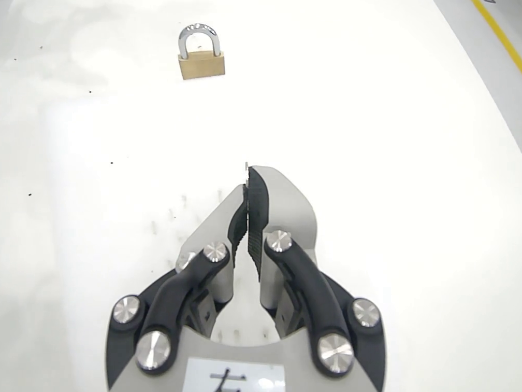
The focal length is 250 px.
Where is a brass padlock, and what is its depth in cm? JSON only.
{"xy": [195, 63], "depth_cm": 23.9}
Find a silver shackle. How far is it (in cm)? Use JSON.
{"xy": [190, 29], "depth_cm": 21.2}
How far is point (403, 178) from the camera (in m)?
0.234
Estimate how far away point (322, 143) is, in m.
0.244
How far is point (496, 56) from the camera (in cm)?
143.5
